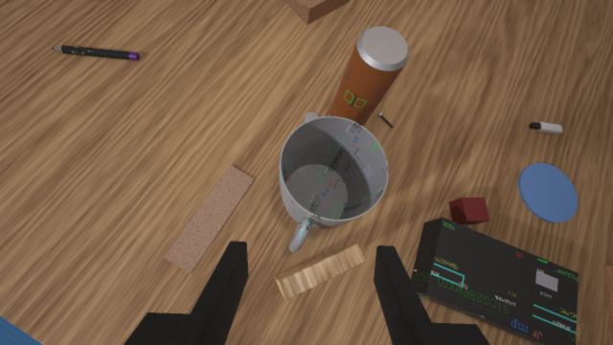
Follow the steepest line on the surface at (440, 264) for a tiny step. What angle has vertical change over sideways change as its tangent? 0°.
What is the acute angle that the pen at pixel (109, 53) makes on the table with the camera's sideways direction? 1°.
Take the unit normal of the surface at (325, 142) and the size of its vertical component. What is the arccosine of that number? 86°.
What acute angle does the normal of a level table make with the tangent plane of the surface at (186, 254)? 90°.
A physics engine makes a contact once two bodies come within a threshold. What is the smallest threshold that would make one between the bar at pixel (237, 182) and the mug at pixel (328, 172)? 4 cm.
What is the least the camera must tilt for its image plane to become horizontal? 20°.
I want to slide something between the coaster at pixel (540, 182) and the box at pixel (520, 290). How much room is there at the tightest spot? 7 cm.
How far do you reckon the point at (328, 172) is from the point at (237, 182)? 11 cm.
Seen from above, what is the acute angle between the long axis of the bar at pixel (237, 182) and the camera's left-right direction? 61°.
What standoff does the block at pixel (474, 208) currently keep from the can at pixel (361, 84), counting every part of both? 15 cm.
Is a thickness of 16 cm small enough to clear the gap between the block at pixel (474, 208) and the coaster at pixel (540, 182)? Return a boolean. False
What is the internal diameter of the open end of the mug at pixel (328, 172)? 9 cm.
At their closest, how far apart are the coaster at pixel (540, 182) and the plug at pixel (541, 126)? 5 cm.
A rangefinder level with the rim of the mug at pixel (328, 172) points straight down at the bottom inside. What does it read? 10 cm.
